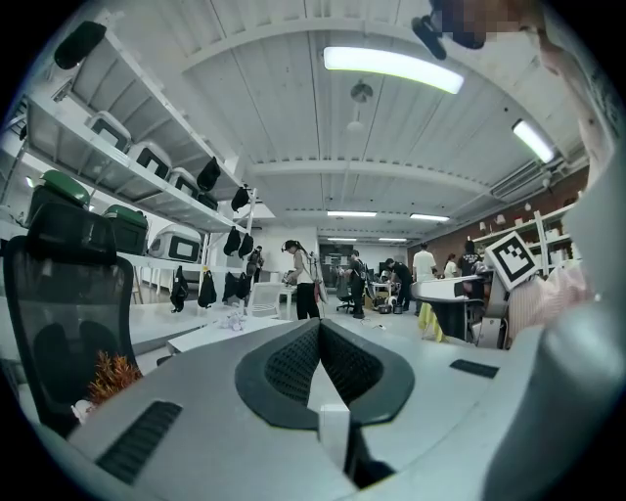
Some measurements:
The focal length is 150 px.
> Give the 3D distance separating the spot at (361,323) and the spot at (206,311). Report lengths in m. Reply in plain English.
Straight line: 2.76 meters.
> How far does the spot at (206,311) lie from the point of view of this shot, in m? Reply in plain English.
About 1.07 meters from the camera.
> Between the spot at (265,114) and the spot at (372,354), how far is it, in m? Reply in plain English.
The distance is about 2.34 meters.
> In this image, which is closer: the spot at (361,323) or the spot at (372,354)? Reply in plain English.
the spot at (372,354)
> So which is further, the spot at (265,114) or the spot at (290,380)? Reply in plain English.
The spot at (265,114) is farther.
